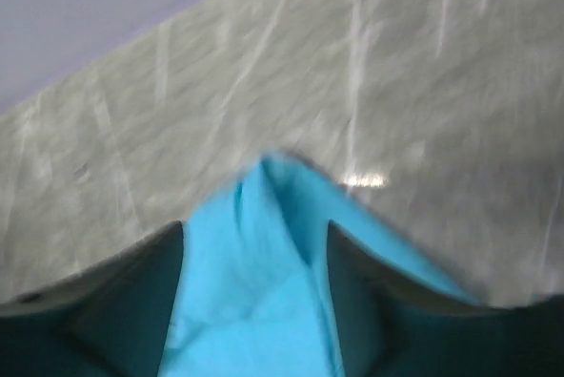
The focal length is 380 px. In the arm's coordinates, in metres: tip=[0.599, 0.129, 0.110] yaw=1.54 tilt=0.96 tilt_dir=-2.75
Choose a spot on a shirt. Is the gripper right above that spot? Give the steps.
Shirt: pixel (250, 321)
Where the gripper would land: (330, 213)
Offset right in the picture ≈ -0.060 m
Offset up in the picture ≈ -0.077 m
Picture right, in the arm's axes = (cos(yaw), sin(yaw)) = (cos(1.54), sin(1.54)) = (0.031, 1.000)
Picture up, in the arm's axes = (-sin(yaw), cos(yaw)) = (-1.000, 0.031)
Move = offset right × picture right + offset up × picture up = -0.060 × (0.031, 1.000) + (-0.077) × (-1.000, 0.031) = (0.075, -0.062) m
Target = tip + move = (0.599, 0.129) + (0.075, -0.062) = (0.674, 0.067) m
Length of the move = √(0.075² + (-0.062)²) = 0.097 m
Lined up (within 0.02 m)? 0.097 ≥ 0.02, so no
